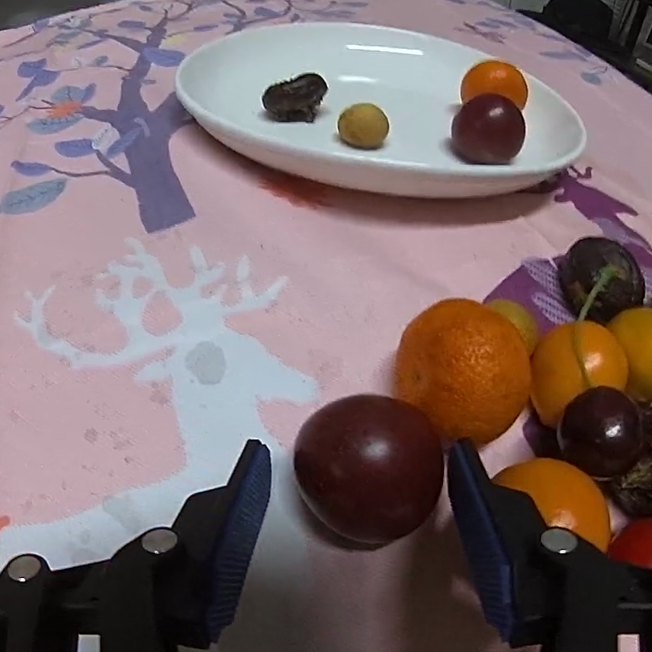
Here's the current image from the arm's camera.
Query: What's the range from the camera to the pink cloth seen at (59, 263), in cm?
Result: Estimated at 16.7 centimeters.
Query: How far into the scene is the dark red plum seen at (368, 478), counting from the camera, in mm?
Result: Somewhere near 105 millimeters.
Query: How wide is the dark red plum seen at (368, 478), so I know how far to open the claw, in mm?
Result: Close to 37 millimeters.
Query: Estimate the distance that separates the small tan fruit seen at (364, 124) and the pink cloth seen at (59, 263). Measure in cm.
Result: I get 16.1 centimeters.
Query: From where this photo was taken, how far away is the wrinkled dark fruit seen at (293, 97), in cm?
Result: It's roughly 23.6 centimeters from the lens.
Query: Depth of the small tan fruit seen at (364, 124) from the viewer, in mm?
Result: That's 224 millimeters.
